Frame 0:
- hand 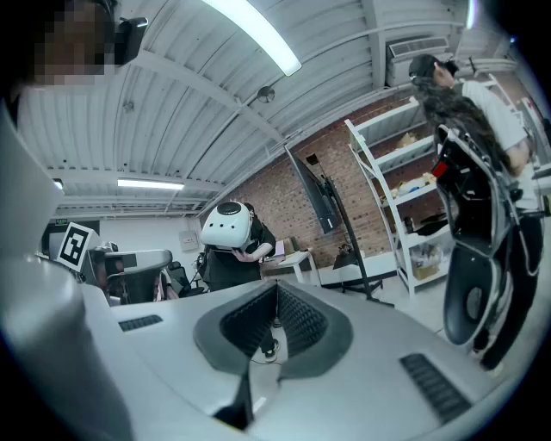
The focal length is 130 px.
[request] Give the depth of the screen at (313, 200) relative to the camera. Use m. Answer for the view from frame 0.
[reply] 0.81 metres
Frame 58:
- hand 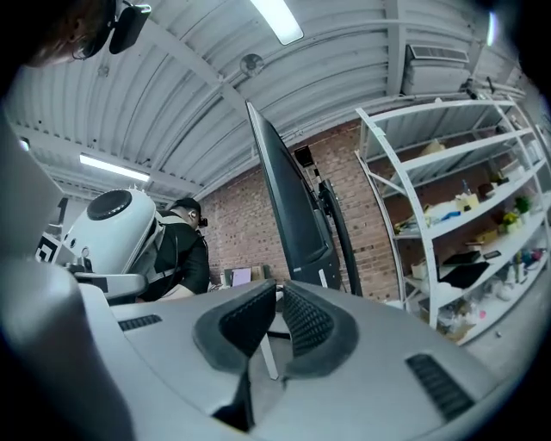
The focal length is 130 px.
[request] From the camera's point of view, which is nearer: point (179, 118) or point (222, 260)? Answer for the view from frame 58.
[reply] point (179, 118)
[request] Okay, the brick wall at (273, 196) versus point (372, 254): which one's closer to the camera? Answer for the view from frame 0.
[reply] point (372, 254)
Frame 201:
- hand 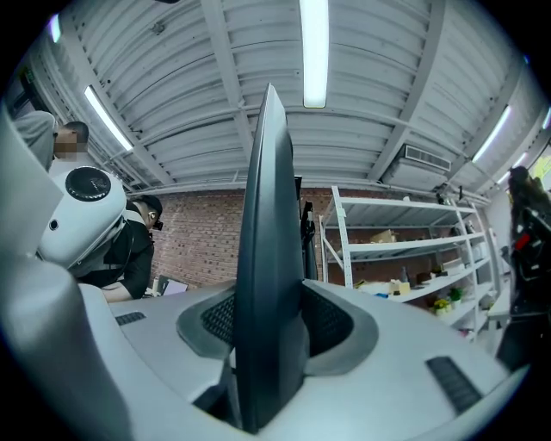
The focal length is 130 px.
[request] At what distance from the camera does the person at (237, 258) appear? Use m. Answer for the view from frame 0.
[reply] 0.90 metres
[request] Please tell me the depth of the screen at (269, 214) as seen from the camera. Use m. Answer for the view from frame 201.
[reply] 0.09 metres
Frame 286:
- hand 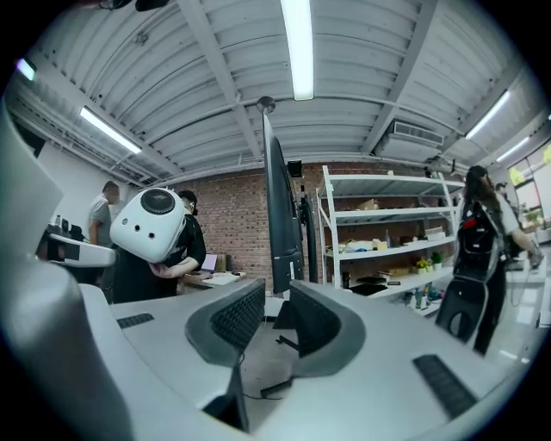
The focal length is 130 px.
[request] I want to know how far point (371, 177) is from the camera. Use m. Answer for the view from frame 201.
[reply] 1.86 metres
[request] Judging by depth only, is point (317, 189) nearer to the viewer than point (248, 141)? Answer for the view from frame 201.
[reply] nope
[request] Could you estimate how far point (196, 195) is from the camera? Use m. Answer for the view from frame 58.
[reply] 2.53 metres
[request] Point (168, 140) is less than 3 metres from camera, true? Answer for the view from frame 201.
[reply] yep
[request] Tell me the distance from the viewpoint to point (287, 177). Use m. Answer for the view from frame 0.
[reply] 2.27 metres
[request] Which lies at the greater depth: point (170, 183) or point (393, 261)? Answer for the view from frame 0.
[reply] point (170, 183)
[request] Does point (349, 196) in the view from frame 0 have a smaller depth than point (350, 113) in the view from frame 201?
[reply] nope
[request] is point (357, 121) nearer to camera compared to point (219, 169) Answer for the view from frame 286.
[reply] yep
